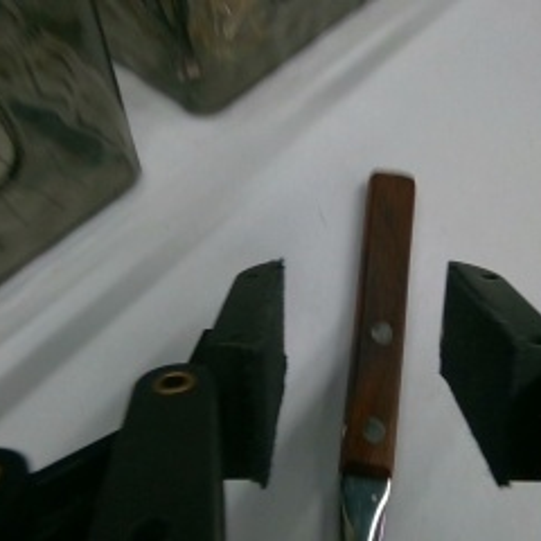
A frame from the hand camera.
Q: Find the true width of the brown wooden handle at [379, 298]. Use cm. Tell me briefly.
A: In reality, the brown wooden handle at [379, 298] is 1.4 cm wide.
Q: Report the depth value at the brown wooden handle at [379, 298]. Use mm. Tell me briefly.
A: From the viewpoint of this photo, the brown wooden handle at [379, 298] is 143 mm away.
